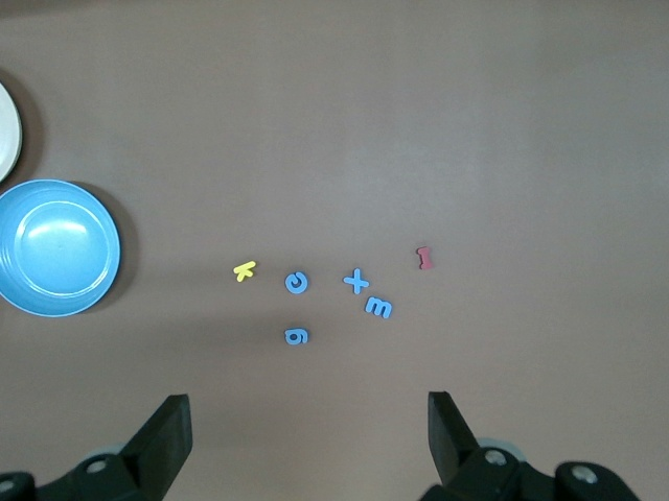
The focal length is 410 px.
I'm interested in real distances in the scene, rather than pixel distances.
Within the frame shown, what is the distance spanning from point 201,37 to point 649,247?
0.727 m

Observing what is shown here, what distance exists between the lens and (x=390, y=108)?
1.903 feet

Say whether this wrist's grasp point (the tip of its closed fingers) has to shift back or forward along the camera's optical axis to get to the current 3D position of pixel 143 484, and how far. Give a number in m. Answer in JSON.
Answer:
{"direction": "back", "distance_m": 0.049}

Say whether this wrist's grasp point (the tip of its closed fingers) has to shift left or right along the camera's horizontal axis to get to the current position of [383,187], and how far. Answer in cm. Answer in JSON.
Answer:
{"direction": "right", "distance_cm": 7.8}

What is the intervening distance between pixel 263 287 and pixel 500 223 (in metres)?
0.362

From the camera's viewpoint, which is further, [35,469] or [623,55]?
[35,469]

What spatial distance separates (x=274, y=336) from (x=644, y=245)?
1.878 feet

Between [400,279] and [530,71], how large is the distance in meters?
0.353

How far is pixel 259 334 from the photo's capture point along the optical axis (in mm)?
610

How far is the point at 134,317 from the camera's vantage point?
0.606 meters

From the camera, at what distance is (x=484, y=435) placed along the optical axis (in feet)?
2.055

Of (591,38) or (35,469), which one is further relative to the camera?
(35,469)

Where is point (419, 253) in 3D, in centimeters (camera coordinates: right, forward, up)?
(12.2, 59.5, -0.1)

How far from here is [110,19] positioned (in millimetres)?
566

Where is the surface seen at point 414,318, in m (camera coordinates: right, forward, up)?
(0.117, 0.609, -0.100)

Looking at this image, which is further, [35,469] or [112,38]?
[35,469]

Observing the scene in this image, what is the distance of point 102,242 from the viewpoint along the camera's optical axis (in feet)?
1.933

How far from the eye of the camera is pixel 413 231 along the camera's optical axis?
597 mm

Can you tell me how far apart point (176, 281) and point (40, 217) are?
0.216 m

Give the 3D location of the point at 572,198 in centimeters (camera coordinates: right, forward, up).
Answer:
(34.8, 59.4, 7.9)

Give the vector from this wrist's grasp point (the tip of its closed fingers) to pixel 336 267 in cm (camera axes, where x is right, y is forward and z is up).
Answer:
(1.0, 43.7, 3.7)

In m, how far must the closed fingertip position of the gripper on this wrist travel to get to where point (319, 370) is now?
0.467

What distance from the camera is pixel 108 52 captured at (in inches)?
22.45

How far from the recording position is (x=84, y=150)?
0.583 meters

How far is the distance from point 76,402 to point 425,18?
0.775 meters
